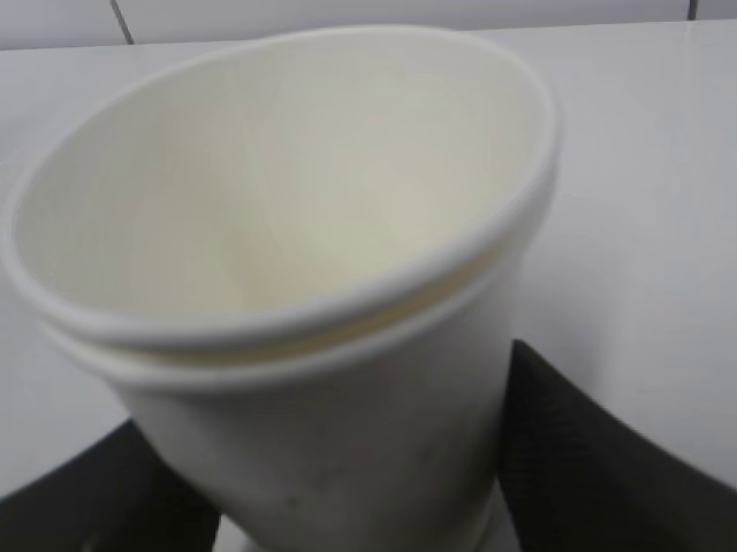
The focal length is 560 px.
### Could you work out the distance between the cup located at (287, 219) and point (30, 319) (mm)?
That's roughly 138 millimetres.

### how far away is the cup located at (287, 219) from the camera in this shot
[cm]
Depth: 11.9 centimetres.

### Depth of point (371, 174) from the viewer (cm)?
Around 11.1 centimetres.

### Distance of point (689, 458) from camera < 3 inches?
No.

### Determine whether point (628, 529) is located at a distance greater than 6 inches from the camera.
No.

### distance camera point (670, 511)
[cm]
About 6.4 centimetres.

